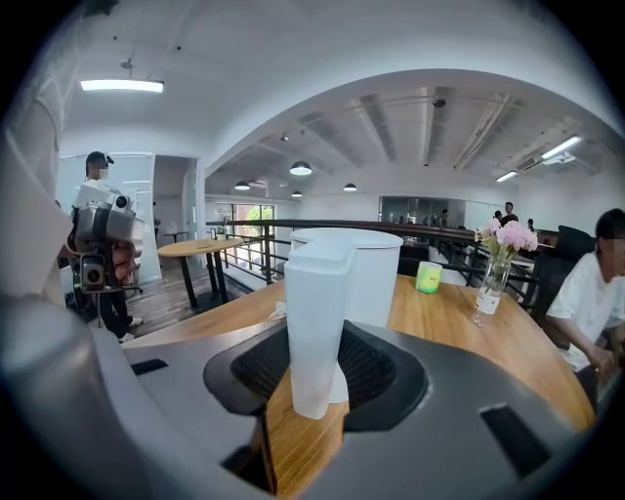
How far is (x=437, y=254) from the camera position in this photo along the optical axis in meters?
3.629

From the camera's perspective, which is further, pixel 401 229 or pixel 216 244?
pixel 216 244

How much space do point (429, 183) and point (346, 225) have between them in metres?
5.243

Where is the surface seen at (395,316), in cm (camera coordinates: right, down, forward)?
(23.4, 19.8, 37.3)

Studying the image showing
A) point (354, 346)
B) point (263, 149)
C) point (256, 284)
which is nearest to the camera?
point (354, 346)

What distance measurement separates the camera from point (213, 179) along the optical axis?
409.0 centimetres

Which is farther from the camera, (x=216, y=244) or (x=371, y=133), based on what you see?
(x=371, y=133)

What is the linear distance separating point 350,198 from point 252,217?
3913mm

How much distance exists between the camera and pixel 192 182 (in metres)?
2.579

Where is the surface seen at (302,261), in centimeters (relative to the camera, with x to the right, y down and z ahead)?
(-0.6, 0.7, 7.6)

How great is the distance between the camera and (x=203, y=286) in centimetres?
207.5

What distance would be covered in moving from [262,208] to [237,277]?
391.4 centimetres

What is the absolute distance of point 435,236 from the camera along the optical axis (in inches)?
30.34

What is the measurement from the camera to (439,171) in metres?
3.797

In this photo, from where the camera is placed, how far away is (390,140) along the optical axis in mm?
3452

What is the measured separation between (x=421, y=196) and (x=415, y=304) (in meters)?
5.598

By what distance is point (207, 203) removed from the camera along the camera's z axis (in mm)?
4174

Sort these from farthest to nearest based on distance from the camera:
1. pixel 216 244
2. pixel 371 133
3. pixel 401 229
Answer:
pixel 371 133
pixel 216 244
pixel 401 229

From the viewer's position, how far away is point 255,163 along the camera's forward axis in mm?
4433

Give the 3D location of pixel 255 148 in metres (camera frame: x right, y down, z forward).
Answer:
(-1.670, -2.846, 3.575)

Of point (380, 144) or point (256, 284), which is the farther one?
point (380, 144)

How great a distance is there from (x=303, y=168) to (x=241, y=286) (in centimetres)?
276.0

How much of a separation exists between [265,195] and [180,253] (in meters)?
5.036
